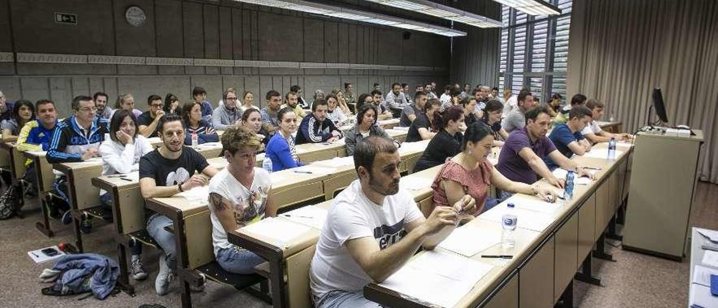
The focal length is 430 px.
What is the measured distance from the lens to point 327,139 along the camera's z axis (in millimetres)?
5672

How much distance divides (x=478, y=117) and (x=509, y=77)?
18.6 feet

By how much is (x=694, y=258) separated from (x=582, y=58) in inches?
312

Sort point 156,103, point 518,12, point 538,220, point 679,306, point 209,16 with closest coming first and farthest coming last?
point 538,220, point 679,306, point 156,103, point 209,16, point 518,12

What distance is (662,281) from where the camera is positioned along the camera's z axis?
3.51 meters

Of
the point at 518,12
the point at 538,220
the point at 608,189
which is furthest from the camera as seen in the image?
the point at 518,12

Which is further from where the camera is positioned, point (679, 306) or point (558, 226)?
point (679, 306)

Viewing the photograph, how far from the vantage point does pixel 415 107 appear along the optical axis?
748 centimetres

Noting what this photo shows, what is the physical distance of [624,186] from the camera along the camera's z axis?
4.82 metres

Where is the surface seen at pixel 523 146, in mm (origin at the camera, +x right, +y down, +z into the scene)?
(1338, -62, 3482)

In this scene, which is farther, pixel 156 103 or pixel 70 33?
pixel 70 33

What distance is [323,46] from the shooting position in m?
11.5

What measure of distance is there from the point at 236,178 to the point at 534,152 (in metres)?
2.56

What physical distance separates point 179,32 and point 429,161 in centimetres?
701

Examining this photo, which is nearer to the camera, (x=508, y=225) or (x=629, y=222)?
(x=508, y=225)

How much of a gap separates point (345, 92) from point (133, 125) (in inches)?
312

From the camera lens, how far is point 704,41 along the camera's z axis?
6.89 meters

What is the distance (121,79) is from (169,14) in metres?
1.63

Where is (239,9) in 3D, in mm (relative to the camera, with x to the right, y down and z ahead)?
(-2703, -3276, 9719)

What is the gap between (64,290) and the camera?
3.11 metres

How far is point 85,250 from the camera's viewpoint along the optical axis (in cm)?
395

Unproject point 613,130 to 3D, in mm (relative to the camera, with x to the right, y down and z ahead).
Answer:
(4752, -444, 7988)

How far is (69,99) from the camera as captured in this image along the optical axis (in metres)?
7.73
